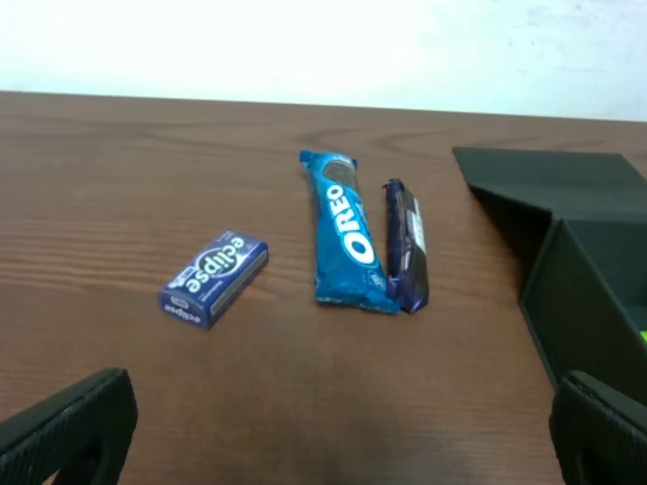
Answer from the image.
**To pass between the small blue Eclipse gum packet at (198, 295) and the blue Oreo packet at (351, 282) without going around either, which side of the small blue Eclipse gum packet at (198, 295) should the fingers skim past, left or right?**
right

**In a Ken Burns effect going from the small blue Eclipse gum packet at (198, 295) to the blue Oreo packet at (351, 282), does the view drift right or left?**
right

